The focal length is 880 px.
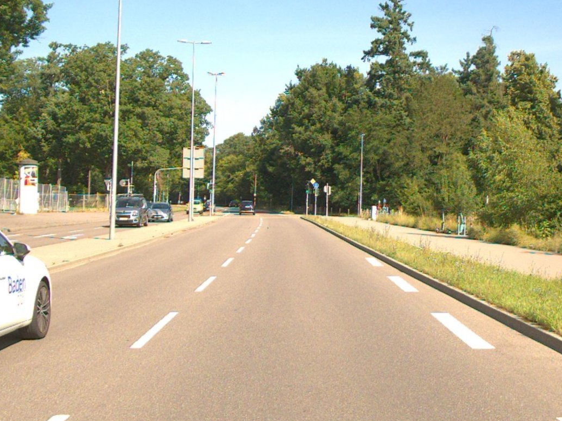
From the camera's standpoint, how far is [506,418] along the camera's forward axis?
6311 mm

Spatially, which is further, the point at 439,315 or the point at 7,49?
the point at 7,49

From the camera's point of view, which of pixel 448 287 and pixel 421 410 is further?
pixel 448 287

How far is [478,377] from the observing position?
7711 millimetres

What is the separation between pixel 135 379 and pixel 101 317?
4687 mm

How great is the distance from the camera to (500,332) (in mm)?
10407

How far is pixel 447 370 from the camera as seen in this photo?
8050mm

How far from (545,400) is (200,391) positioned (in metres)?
2.75

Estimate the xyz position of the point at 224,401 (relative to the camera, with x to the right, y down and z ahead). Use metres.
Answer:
(-0.44, 1.42, 6.96)

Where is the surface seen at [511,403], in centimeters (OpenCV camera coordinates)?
(176, 140, 667)

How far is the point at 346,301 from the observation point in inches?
538

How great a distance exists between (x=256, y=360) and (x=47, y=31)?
54215 mm

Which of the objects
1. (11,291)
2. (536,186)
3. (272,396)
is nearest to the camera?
(272,396)

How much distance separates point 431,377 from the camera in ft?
25.5

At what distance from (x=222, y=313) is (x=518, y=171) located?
28439 millimetres

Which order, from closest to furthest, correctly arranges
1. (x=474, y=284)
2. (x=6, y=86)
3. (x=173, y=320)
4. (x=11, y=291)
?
(x=11, y=291)
(x=173, y=320)
(x=474, y=284)
(x=6, y=86)

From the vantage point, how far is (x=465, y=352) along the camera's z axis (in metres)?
9.06

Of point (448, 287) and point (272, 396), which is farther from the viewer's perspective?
point (448, 287)

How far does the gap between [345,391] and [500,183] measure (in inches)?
1307

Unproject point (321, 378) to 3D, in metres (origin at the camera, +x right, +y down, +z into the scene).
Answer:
(0.36, 1.42, 7.79)

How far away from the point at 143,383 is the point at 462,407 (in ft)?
8.84

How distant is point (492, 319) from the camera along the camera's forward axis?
11.5 meters

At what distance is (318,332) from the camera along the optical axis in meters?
10.4
